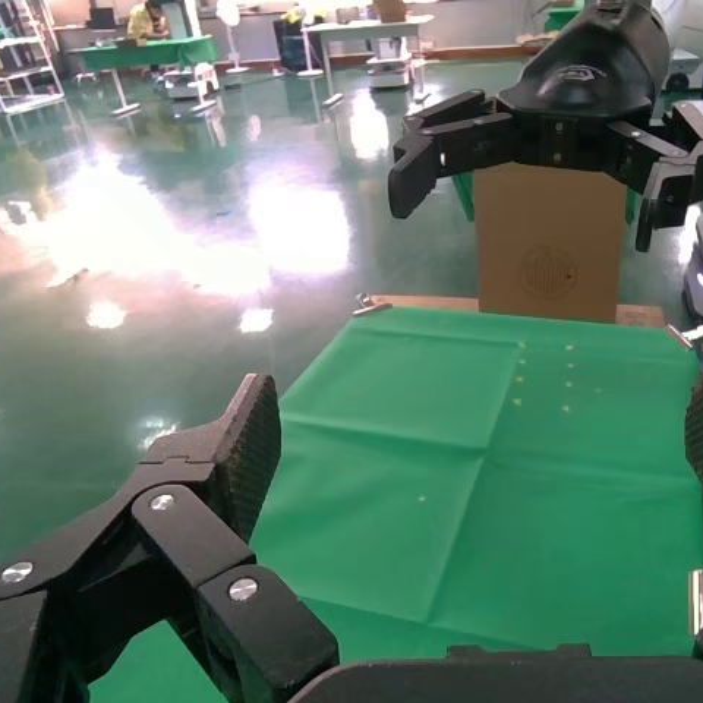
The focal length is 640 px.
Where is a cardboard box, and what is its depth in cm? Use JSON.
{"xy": [549, 213], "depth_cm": 161.2}
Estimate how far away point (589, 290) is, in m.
1.719
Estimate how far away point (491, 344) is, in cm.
100.5
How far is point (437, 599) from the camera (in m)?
0.627
